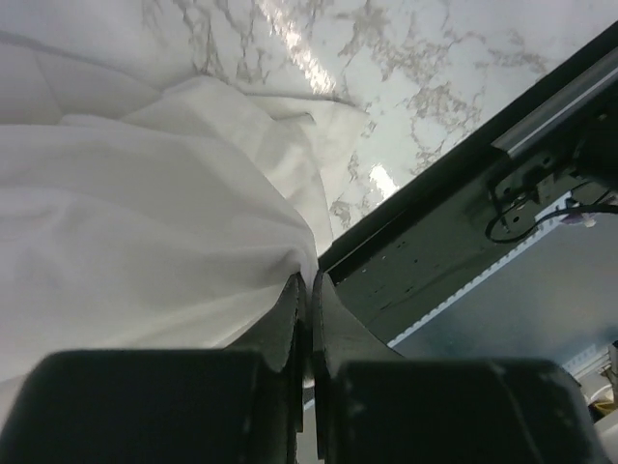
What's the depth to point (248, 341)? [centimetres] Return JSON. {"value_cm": 8.1}
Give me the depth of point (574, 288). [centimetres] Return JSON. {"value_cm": 46.7}
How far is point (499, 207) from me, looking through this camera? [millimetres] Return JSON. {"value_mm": 326}
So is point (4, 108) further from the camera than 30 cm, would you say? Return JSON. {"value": false}
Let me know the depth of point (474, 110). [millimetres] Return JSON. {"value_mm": 274}
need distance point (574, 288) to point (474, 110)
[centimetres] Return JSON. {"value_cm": 32.5}
